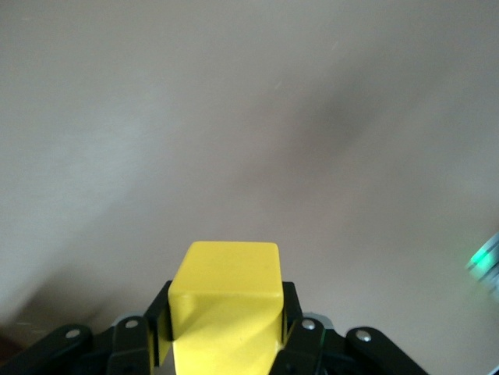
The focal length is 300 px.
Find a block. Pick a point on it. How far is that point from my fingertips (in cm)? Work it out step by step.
Where the fingertips would meet: pixel (231, 298), depth ≈ 16.4 cm
Block: pixel (226, 301), depth ≈ 12.8 cm
Forward = object depth − fingertip depth = 12.8 − 16.4 = -3.6 cm
Right of the fingertips ≈ 0.0 cm
Down from the fingertips ≈ -1.2 cm
Distance = √(forward² + right² + down²) = √((-3.6)² + 0.0² + (-1.2)²) = 3.8 cm
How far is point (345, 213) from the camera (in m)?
0.50
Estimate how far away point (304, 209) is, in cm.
48.8
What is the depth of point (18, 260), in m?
0.45
